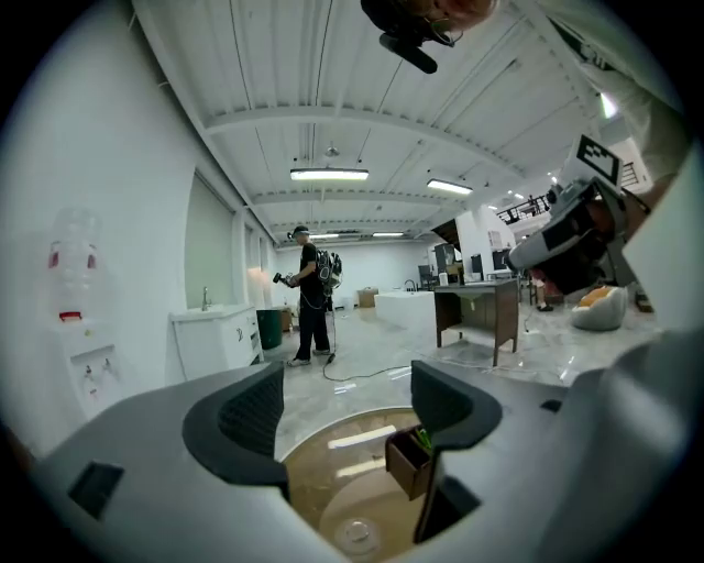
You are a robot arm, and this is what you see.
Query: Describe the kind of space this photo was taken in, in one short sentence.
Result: It is a large indoor room with white walls and a shiny floor.
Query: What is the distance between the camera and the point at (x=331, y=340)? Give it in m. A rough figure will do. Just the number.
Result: 2.8
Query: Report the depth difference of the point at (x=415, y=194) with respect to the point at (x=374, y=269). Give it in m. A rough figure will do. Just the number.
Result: -1.4
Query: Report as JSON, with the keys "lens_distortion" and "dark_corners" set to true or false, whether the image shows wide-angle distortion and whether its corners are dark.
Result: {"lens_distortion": true, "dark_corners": true}
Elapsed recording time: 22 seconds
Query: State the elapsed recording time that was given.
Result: 22 seconds
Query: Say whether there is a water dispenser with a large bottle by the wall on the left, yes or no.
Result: Yes, there is.
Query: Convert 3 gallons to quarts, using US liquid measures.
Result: 12 quarts
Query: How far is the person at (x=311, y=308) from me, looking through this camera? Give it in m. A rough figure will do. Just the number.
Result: 2.0
